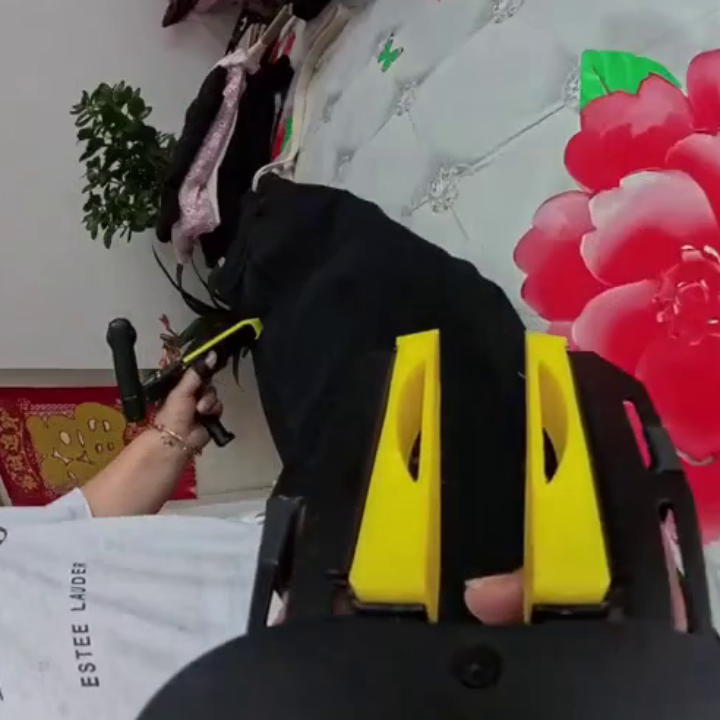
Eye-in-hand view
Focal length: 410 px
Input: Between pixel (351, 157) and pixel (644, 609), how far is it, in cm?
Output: 44.2
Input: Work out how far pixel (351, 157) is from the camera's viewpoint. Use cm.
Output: 40.4
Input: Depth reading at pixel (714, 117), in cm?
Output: 10.4
